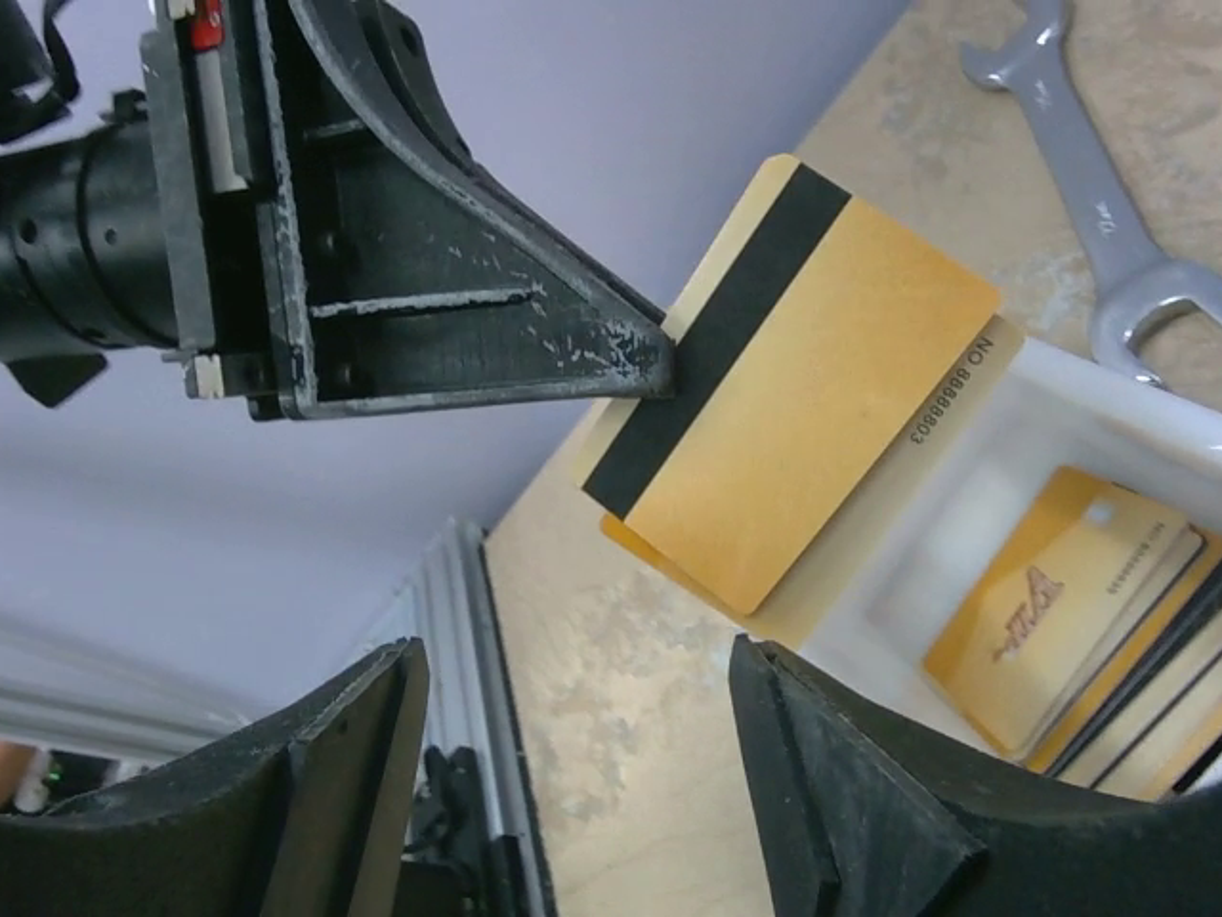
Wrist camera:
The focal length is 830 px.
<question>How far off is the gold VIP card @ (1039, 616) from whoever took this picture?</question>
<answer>26.1 cm</answer>
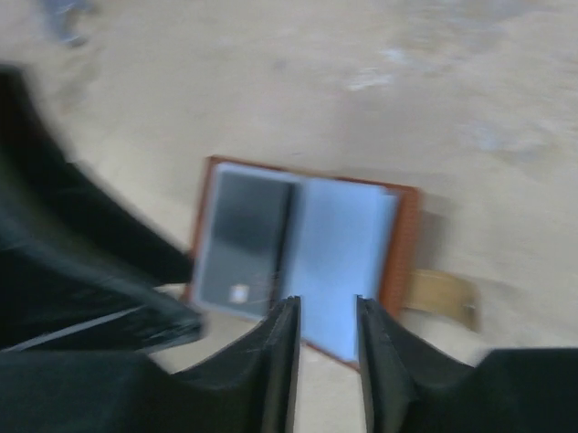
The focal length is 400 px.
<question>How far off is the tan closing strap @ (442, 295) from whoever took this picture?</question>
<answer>22.5 cm</answer>
